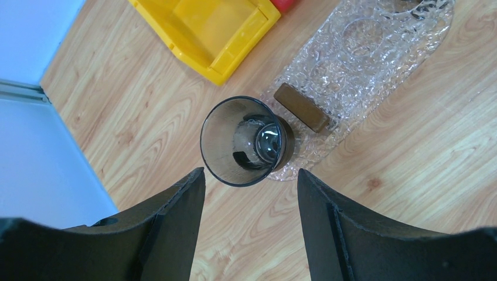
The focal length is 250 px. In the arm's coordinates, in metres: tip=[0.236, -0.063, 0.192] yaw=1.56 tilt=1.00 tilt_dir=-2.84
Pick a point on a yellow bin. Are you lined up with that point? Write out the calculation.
Yellow bin: pixel (211, 30)
Where the gripper would land if it went straight down: (314, 162)
Error right in the picture: about -0.148 m
Error up in the picture: about 0.191 m
Picture right, in the arm's axes = (cos(yaw), sin(yaw)) = (cos(1.56), sin(1.56)) = (0.011, 1.000)
Picture up, in the arm's axes = (-sin(yaw), cos(yaw)) = (-1.000, 0.011)
Move = error right * picture right + error up * picture up = -0.148 * (0.011, 1.000) + 0.191 * (-1.000, 0.011) = (-0.193, -0.146) m
Goal = tip + move = (0.236, -0.063) + (-0.193, -0.146) = (0.043, -0.209) m
Distance to move = sqrt((-0.193)^2 + (-0.146)^2) = 0.242 m
Lined up (within 0.02 m)? 0.242 >= 0.02, so no
